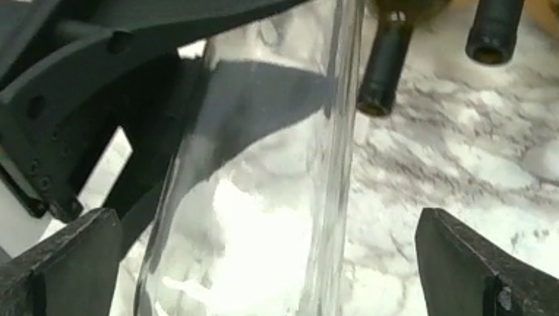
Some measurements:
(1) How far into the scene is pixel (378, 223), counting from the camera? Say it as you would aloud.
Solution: Fifty-two centimetres
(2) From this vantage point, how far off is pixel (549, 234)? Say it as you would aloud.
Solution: Forty-nine centimetres
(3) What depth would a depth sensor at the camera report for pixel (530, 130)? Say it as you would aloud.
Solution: Fifty-two centimetres
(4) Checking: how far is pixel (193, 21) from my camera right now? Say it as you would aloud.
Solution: Twenty-one centimetres
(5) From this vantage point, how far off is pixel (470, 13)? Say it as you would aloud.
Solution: Fifty-seven centimetres
